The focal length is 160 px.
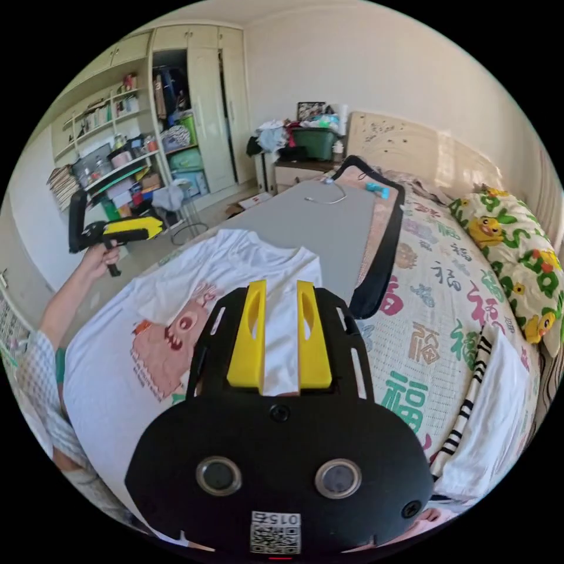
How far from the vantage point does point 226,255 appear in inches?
16.53

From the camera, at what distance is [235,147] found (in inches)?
68.80

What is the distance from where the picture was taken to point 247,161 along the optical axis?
2.005m

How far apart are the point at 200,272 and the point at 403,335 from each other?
1.565 feet

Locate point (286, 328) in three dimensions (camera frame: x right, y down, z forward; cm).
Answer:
(0.6, 7.5, 28.1)

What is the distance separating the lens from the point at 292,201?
0.689 meters

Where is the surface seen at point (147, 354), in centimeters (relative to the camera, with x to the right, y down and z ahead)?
(-26.4, 13.4, 23.8)

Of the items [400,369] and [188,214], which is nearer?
[400,369]

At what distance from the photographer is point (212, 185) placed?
6.218 ft

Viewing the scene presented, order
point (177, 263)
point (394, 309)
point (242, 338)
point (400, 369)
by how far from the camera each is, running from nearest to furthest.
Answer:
point (242, 338)
point (400, 369)
point (394, 309)
point (177, 263)

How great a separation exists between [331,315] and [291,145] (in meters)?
1.892

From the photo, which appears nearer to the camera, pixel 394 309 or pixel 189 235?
pixel 394 309

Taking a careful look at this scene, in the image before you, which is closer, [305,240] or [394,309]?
[394,309]

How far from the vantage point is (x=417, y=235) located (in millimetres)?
512

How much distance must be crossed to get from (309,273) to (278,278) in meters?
0.071

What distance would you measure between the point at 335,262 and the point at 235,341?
370 millimetres

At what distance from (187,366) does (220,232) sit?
397 mm

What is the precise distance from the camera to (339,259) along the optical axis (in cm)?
40.7

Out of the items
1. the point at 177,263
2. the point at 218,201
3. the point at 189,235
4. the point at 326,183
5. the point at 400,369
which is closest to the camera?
the point at 400,369

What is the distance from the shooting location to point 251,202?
1.506 meters

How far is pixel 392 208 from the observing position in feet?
2.222

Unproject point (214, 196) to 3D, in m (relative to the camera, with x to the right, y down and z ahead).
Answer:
(-0.968, -1.243, 2.004)

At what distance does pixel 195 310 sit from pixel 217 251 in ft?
0.626
